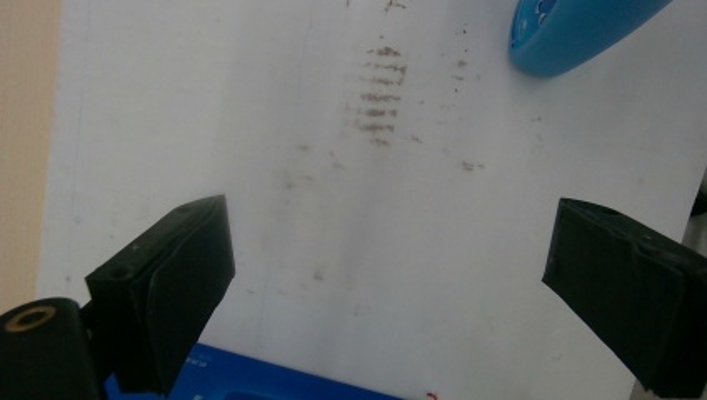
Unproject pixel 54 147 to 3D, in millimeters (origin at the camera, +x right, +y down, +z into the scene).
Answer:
(-252, -44, 301)

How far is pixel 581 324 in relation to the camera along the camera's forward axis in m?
0.28

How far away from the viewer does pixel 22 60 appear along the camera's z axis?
0.971 ft

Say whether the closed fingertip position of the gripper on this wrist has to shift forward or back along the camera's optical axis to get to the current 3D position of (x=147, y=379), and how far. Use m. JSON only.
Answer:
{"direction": "back", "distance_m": 0.049}

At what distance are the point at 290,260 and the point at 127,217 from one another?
0.14m

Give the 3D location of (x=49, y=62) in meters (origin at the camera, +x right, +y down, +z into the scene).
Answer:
(-0.250, -0.113, 0.294)

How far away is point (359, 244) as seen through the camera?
28.4 cm

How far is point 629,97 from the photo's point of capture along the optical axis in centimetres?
25.6

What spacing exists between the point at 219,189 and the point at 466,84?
0.680 ft

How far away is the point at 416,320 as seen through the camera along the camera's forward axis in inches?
11.28

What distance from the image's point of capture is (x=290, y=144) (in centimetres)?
28.2

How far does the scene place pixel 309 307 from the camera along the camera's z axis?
29.4 centimetres

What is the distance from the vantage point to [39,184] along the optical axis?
30.6 cm

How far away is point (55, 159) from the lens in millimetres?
303

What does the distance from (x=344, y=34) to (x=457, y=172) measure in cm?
13.4

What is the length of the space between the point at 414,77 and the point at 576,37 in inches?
4.33

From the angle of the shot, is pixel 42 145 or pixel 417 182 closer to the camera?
pixel 417 182

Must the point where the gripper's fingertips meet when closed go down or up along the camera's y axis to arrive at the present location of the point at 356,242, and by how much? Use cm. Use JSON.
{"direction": "down", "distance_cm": 2.6}

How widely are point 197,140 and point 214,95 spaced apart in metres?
0.04

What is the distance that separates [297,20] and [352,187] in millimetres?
133

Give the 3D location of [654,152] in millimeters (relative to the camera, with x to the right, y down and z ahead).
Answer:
(216, -34, 258)

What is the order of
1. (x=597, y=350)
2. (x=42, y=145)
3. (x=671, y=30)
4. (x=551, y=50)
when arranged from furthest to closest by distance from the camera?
(x=42, y=145) > (x=597, y=350) > (x=671, y=30) > (x=551, y=50)

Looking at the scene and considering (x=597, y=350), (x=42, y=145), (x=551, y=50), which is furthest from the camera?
(x=42, y=145)

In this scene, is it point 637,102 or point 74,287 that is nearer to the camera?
point 637,102

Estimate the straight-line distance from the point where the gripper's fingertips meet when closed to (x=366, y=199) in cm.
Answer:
16.7

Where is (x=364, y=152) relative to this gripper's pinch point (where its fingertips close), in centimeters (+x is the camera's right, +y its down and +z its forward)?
(-0.2, -4.4, 16.4)

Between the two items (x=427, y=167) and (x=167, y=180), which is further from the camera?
(x=167, y=180)
